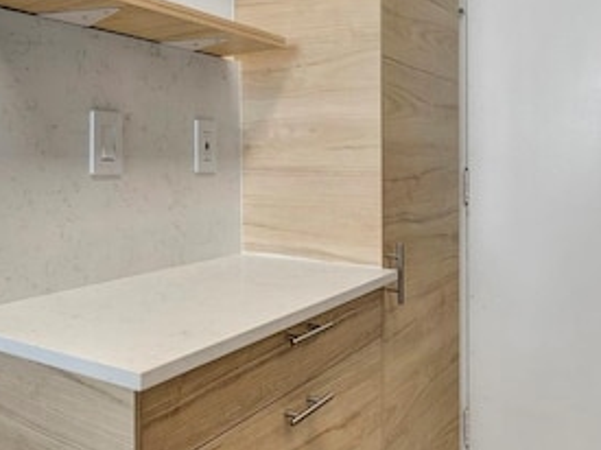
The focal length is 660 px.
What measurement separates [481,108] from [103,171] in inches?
48.6

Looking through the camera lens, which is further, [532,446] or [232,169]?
[532,446]

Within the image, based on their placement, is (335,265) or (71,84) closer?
(71,84)

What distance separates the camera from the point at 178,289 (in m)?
1.24

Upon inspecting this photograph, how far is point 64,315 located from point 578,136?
152 cm

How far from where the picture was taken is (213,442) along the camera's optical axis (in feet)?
3.09

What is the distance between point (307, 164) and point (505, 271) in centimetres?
80

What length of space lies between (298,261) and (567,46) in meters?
1.02

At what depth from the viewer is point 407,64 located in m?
1.63

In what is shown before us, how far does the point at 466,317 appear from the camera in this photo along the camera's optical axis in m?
2.10

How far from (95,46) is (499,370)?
152 cm

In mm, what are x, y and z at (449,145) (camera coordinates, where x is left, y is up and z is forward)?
(-434, 240, 1960)

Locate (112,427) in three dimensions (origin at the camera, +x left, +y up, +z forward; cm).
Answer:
(24, -25, 82)

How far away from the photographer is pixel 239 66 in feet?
5.39

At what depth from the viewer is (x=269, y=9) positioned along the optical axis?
161 cm

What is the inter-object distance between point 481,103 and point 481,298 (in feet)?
1.96

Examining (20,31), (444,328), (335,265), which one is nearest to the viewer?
(20,31)

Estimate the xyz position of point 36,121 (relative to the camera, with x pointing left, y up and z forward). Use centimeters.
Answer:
(47, 18, 112)

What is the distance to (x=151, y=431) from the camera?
2.70 ft

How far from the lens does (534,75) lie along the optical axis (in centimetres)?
195

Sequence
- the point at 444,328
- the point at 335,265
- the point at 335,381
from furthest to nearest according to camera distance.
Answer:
1. the point at 444,328
2. the point at 335,265
3. the point at 335,381

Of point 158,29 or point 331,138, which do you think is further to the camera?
point 331,138

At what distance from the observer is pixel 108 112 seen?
1.26 meters
